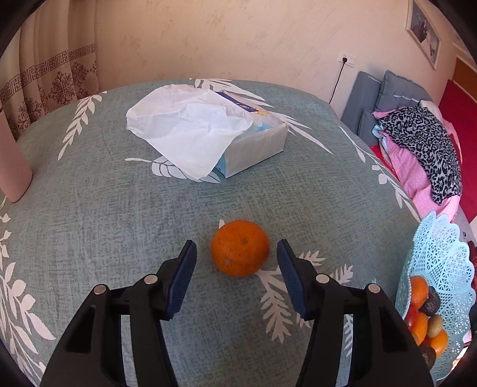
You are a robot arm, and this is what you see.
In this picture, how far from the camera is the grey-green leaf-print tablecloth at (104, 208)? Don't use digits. one hundred thirty-eight millimetres
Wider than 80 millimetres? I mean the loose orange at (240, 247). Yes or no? no
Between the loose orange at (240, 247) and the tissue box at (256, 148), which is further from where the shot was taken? the tissue box
